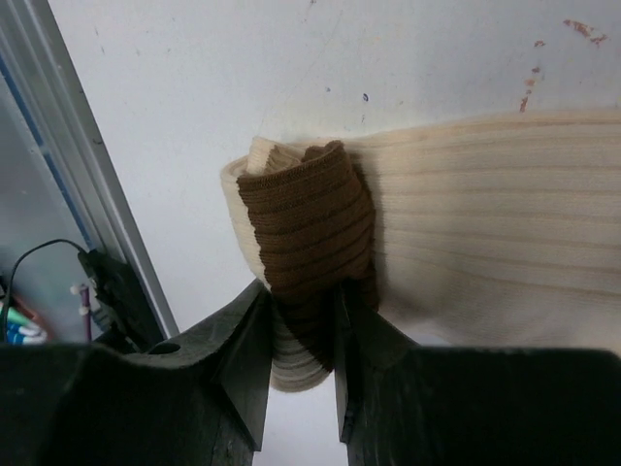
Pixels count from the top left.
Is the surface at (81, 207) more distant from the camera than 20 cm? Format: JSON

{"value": true}

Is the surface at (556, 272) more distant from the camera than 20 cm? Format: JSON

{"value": false}

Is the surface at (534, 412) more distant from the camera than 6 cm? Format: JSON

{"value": false}

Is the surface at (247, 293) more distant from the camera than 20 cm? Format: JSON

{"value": false}

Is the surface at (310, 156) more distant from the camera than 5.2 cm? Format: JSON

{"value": true}

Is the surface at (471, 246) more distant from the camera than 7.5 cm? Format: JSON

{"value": true}

